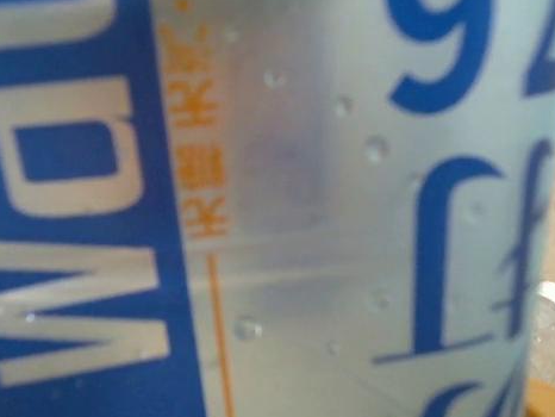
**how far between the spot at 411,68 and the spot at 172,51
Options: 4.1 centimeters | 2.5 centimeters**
2.5 centimeters

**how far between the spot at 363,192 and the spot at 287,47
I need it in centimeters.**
1.7 centimeters.

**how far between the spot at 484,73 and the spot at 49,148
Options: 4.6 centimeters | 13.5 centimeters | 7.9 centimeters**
4.6 centimeters

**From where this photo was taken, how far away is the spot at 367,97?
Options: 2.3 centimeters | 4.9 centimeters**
4.9 centimeters

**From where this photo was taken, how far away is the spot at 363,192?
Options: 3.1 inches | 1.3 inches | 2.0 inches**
2.0 inches

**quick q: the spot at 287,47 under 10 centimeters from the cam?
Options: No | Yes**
Yes

